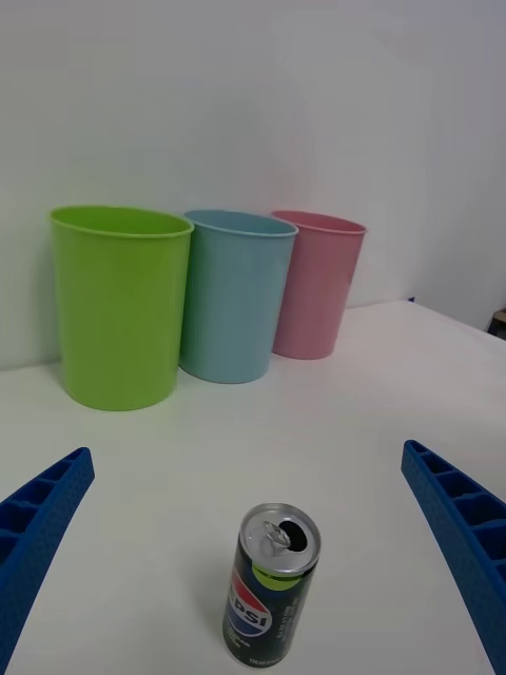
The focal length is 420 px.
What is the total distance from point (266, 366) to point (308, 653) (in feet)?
1.30

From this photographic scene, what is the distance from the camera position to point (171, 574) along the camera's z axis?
0.33 meters

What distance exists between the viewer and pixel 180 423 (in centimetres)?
51.2

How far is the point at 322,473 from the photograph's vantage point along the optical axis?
46.1 cm

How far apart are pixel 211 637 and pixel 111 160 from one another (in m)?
0.53

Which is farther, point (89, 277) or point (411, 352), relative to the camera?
point (411, 352)

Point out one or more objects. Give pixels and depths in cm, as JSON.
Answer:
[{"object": "green bin", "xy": [116, 305], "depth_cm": 45.4}, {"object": "can", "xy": [271, 583], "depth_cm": 24.3}]

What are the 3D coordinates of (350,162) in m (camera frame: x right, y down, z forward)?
(0.187, -0.334, 0.780)

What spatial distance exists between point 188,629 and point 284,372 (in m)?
0.41

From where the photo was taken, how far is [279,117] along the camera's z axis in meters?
0.65

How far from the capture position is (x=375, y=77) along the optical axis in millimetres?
722

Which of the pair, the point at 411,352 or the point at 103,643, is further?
the point at 411,352

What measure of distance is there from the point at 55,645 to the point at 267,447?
273 millimetres

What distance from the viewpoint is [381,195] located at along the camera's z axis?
2.858 ft

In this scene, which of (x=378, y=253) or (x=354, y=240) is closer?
(x=354, y=240)

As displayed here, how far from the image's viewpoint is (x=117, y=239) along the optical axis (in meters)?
0.42

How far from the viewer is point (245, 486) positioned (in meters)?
0.43

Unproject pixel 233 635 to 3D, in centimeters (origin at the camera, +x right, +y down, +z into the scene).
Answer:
(-1.2, 20.0, 27.8)
